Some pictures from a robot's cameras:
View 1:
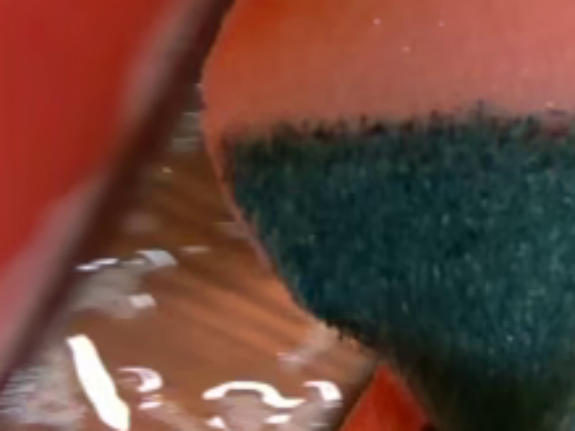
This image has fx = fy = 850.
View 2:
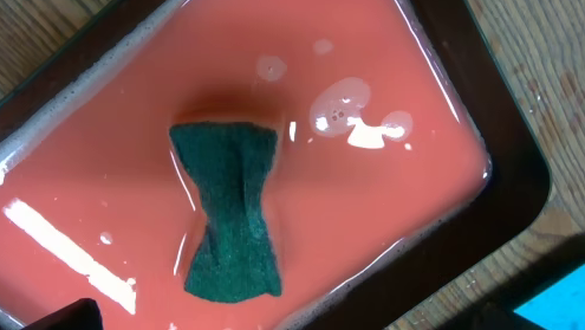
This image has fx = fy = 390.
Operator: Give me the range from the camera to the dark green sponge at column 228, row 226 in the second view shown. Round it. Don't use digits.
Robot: Seventeen centimetres
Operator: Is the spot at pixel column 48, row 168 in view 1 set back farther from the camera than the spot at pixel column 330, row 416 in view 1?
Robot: No
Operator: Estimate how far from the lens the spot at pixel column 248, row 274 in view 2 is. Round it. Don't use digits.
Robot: Eighteen centimetres
